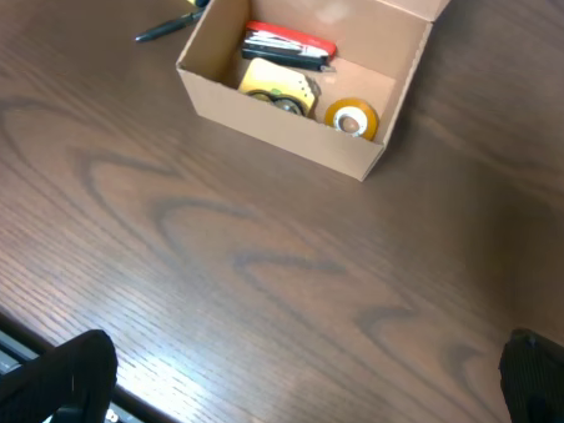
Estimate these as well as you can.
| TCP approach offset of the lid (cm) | 33.8 |
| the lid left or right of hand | right |
